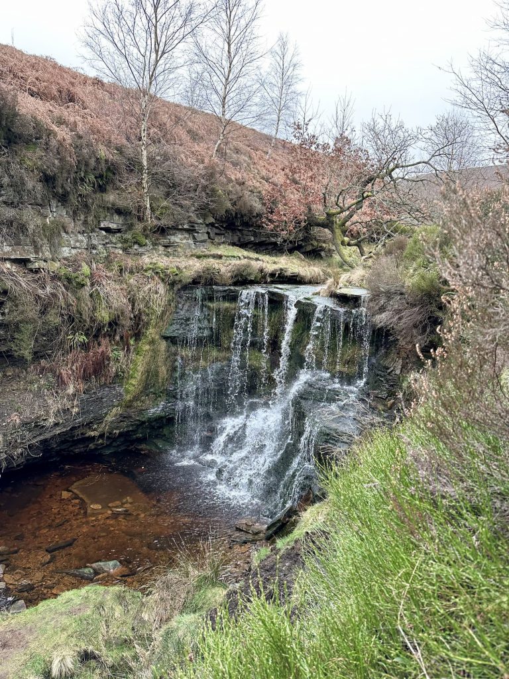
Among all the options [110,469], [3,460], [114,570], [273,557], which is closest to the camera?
[273,557]

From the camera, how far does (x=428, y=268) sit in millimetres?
5812

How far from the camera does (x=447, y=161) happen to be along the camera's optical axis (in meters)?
12.1

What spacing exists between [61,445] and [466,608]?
23.6ft

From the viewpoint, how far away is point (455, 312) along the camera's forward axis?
1.96 meters

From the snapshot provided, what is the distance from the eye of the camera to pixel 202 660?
1936 mm

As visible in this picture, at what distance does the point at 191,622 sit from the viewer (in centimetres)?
290

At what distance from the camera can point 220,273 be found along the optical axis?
860cm

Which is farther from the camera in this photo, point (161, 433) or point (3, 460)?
point (161, 433)

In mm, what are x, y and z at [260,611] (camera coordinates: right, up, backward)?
(23, -1131, -1544)

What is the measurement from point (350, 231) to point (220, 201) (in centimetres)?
503

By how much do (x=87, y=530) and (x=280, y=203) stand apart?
10.3 meters

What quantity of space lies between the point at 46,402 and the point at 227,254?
245 inches

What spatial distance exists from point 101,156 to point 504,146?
8252 millimetres

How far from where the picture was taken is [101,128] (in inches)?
372

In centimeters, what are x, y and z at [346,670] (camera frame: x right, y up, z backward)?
(31, -112, -126)

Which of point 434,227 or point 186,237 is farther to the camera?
point 186,237

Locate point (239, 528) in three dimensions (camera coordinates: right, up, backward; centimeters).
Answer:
(-22, -277, -545)

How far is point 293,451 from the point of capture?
6395mm

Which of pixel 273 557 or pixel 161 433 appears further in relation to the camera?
pixel 161 433

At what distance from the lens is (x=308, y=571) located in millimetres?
2531

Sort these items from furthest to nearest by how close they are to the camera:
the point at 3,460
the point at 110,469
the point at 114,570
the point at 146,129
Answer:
the point at 146,129 > the point at 110,469 > the point at 3,460 > the point at 114,570

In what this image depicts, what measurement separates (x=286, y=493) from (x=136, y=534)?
236 cm
